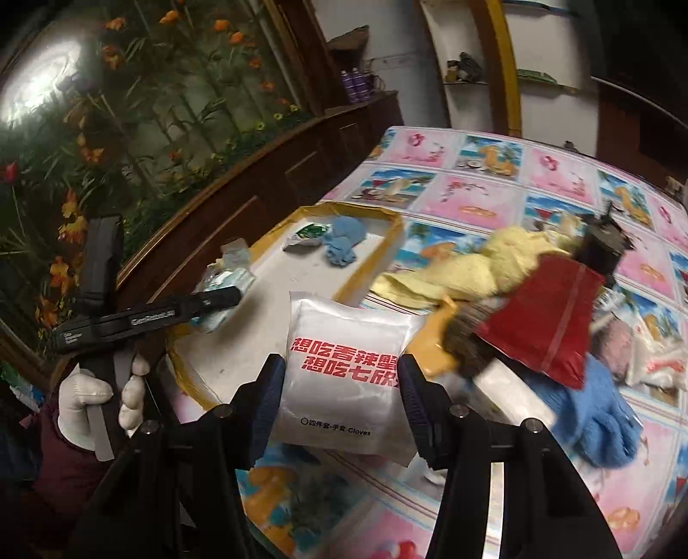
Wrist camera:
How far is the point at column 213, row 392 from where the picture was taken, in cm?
Around 25.6 cm.
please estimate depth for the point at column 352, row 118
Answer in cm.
Roughly 120.9 cm.
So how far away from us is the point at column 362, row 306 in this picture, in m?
Depth: 0.277 m.
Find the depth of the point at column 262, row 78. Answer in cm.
About 92.6 cm from the camera.
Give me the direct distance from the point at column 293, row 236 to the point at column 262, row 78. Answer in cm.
They're about 112.4 cm apart.
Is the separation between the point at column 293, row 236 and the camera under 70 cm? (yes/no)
Yes.
